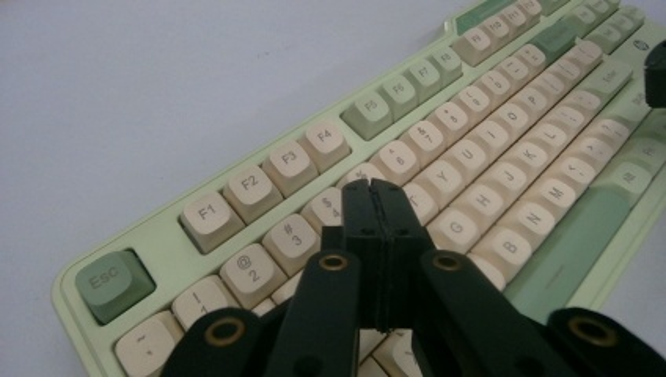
farther one between the green Esc key at (x=113, y=281) and point (x=343, y=269): The green Esc key at (x=113, y=281).
camera depth of point (x=600, y=159): 159 mm.
point (x=476, y=280) depth: 62 mm.
range to point (x=643, y=278): 158 mm.
point (x=358, y=131) depth from viewpoint: 160 mm.
less depth (point (x=376, y=281) vs point (x=178, y=275)): Point (x=376, y=281).
point (x=643, y=278) to point (x=178, y=275) straight line: 204 mm.
measured distance point (x=600, y=159) to the green Esc key at (x=113, y=281): 208 mm.
